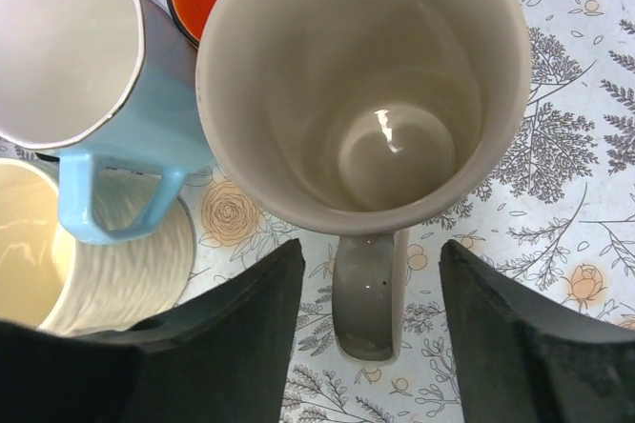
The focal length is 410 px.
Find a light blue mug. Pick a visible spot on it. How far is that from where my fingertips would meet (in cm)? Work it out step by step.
Where the fingertips would meet: pixel (370, 249), depth ≈ 14.9 cm
Light blue mug: pixel (81, 55), depth ≈ 19.0 cm
Forward = object depth − fingertip depth = 19.0 − 14.9 = 4.1 cm
Right of the fingertips ≈ -13.5 cm
Down from the fingertips ≈ -8.5 cm
Distance = √(forward² + right² + down²) = √(4.1² + (-13.5)² + (-8.5)²) = 16.5 cm
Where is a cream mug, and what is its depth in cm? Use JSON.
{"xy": [137, 277], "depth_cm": 21.3}
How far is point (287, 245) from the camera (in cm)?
13.5
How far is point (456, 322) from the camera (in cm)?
12.2
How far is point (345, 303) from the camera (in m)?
0.12
